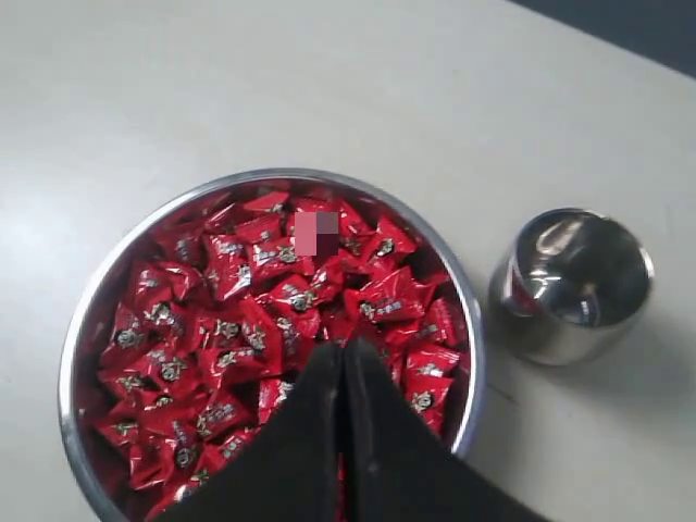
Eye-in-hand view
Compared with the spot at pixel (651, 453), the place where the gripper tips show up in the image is higher.
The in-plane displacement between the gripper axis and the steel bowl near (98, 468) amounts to 0.125 meters left and 0.136 meters down.
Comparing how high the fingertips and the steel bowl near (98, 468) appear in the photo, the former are higher.
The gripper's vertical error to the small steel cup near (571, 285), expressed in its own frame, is 0.069 meters down.
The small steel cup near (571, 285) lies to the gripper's right.
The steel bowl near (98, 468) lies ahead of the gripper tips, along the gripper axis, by 0.119 meters.
